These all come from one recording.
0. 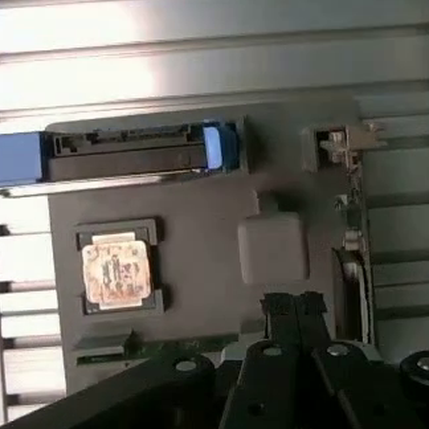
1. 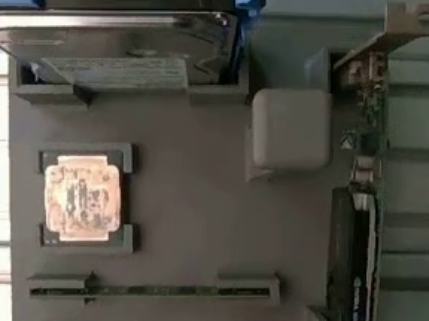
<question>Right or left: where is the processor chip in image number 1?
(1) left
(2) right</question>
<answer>(1) left</answer>
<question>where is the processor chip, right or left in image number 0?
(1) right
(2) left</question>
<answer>(2) left</answer>
